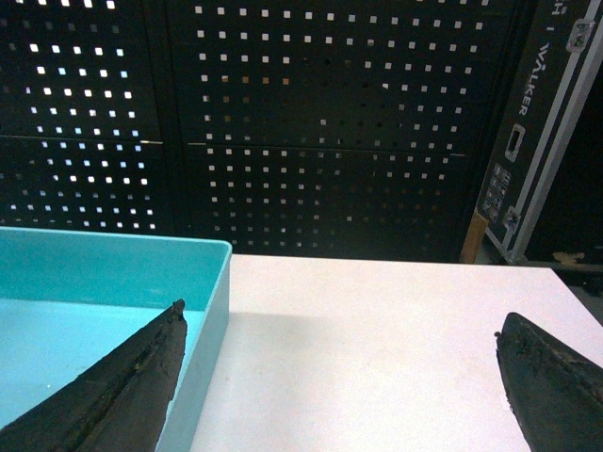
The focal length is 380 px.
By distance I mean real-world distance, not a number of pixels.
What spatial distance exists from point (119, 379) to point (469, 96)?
2.543ft

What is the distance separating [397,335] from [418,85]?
478 mm

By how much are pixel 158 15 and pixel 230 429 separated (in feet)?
2.093

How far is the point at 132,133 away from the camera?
0.731 metres

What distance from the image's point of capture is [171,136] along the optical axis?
2.410ft

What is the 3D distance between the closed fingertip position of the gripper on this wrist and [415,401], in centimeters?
32.0

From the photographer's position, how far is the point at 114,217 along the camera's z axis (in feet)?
2.717

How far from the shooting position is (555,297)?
0.515 metres

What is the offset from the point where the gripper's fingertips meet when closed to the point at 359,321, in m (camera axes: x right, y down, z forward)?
(0.053, 0.084, 0.358)

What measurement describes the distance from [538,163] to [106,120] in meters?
1.427

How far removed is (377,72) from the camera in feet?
2.230

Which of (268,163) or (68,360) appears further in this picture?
(268,163)

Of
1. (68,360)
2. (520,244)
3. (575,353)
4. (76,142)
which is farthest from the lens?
(520,244)

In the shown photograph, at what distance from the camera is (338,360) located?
409 mm

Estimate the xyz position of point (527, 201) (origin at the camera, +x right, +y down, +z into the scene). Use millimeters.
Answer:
(859, -129, 1473)

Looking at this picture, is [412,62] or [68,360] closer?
[68,360]

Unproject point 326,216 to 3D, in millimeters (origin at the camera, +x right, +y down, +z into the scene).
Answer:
(40, -39, 832)

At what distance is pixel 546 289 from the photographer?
1.733ft

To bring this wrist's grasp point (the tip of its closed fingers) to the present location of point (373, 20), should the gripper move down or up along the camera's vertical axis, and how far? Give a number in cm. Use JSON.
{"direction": "up", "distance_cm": 38.5}

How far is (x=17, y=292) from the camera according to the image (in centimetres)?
45.4

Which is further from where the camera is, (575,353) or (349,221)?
(349,221)

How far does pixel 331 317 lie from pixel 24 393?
1.048ft

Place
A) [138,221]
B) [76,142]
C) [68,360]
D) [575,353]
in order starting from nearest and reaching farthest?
[575,353]
[68,360]
[76,142]
[138,221]

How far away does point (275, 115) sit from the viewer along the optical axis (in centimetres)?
71.6

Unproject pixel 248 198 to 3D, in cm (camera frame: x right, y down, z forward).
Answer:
(-12.8, -7.6, 80.7)

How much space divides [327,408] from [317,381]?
3.0 centimetres

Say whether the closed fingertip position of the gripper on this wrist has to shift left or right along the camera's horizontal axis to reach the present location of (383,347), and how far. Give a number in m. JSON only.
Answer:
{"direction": "right", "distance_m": 0.077}
